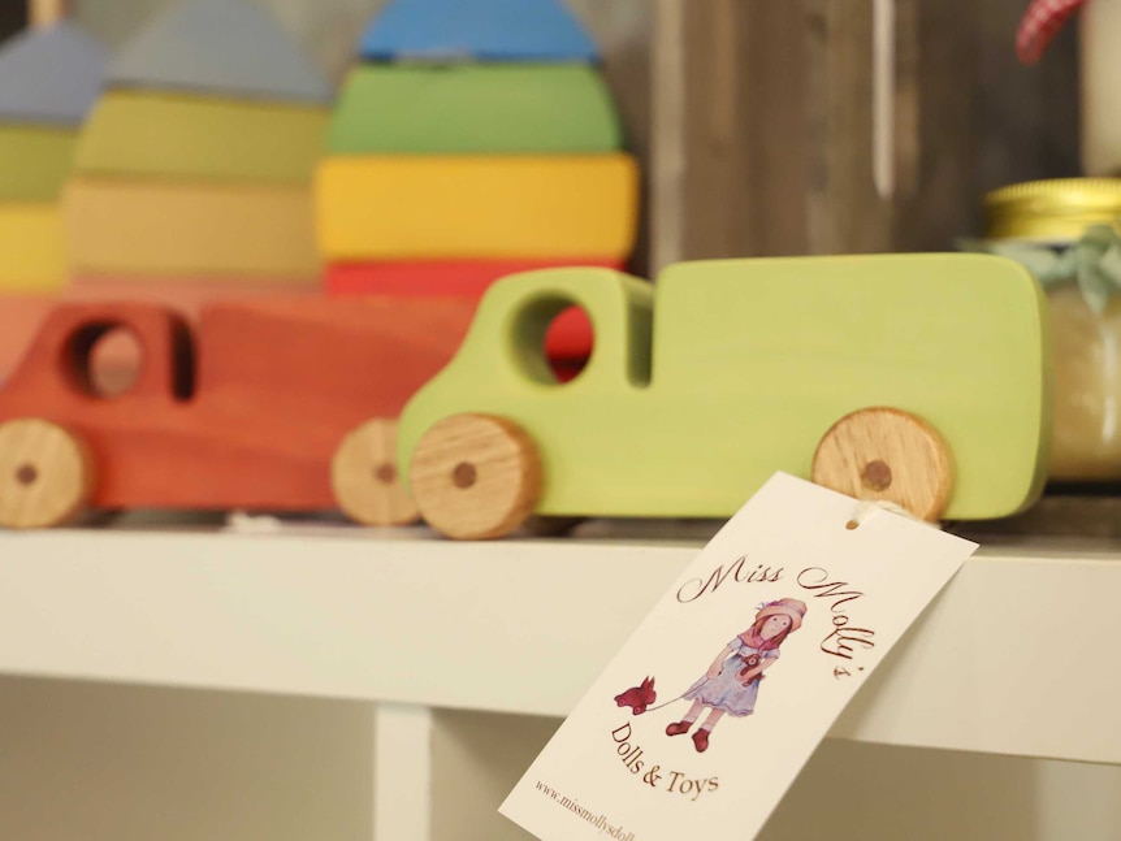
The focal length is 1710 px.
- Along whichever side is longest, how long is the green wooden toy truck at [741, 394]? Answer in centimetres. Reply in plain English.
- In the real world, the longest dimension of the green wooden toy truck at [741, 394] is about 17.1 centimeters.
- When you look at this photo, can you tell me which of the two, the green wooden toy truck at [741, 394] or the yellow wooden block at [475, 206], is positioned farther away from the camera that took it? Reply in plain English.
- Out of the green wooden toy truck at [741, 394] and the yellow wooden block at [475, 206], the one further from the camera is the yellow wooden block.
- Can you measure the yellow wooden block at [475, 206] to the green wooden toy truck at [741, 394]? Answer in centimetres. Reply in plain English.
- In the real scene, the yellow wooden block at [475, 206] and the green wooden toy truck at [741, 394] are separated by 15.1 centimeters, point to point.
